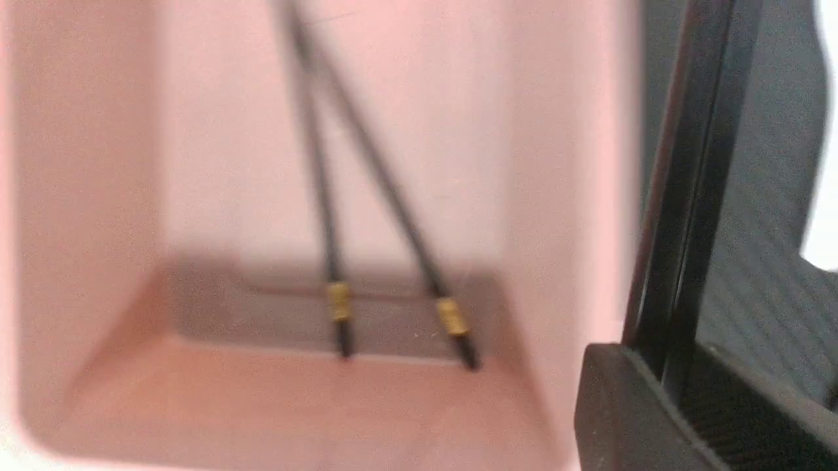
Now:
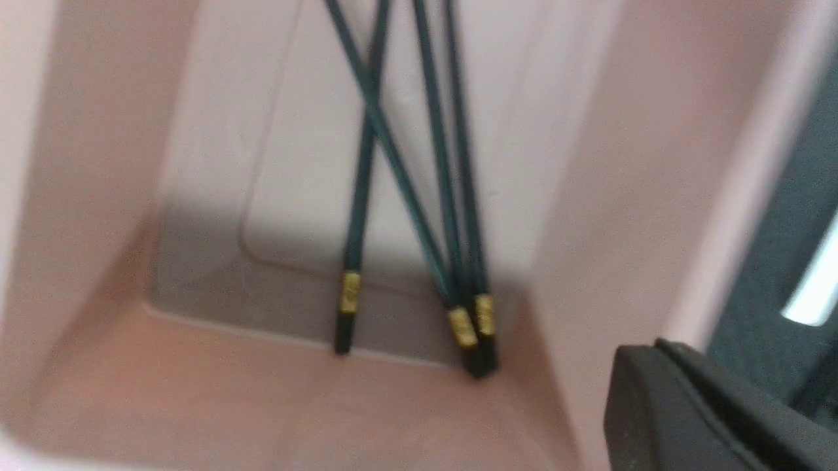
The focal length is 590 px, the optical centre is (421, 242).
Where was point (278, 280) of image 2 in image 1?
[275, 303]
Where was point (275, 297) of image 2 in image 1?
[276, 318]
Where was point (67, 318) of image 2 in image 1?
[87, 347]
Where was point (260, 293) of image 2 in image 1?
[263, 316]
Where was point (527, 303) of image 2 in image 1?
[506, 290]
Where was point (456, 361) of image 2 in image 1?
[450, 355]
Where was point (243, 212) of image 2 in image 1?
[236, 250]
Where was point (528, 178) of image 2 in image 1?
[478, 174]
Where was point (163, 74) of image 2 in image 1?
[142, 151]
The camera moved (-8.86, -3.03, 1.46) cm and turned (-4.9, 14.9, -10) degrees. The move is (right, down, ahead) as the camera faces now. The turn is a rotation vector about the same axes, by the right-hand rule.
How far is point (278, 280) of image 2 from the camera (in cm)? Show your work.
In image 1: (275, 303)
Lens distortion: small
With the camera's turn undone = (275, 303) rotated by (4.9, -14.9, 10) degrees = (93, 213)
Disparity in x = 93 − 278 = -185 px
Pixels from centre = 93 − 421 = -328 px
Depth = (focal length × move right − pixels from centre × move ahead) / disparity = (590 × (-8.86) − (-328) × 1.46) / (-185) = (-5227.4 − (-478.88)) / (-185) = -4748.52 / (-185) = 25.7 cm
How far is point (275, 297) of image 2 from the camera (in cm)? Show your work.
In image 1: (276, 318)
Lens distortion: small
With the camera's turn undone = (276, 318) rotated by (4.9, -14.9, 10) degrees = (92, 229)
Disparity in x = 92 − 275 = -183 px
Pixels from centre = 92 − 421 = -329 px
Depth = (focal length × move right − pixels from centre × move ahead) / disparity = (590 × (-8.86) − (-329) × 1.46) / (-183) = (-5227.4 − (-480.34)) / (-183) = -4747.06 / (-183) = 25.9 cm
